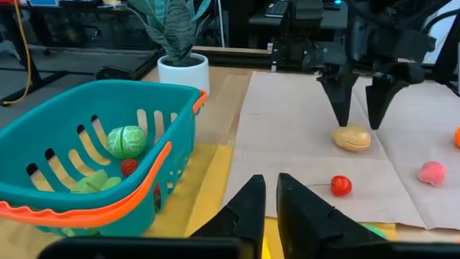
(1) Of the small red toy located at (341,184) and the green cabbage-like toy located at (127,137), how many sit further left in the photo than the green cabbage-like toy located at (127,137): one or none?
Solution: none
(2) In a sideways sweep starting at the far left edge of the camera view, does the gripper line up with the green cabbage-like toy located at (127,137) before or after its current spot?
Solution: before
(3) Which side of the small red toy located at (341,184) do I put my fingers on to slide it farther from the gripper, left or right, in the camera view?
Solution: left
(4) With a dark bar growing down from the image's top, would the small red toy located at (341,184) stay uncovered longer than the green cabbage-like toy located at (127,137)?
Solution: yes
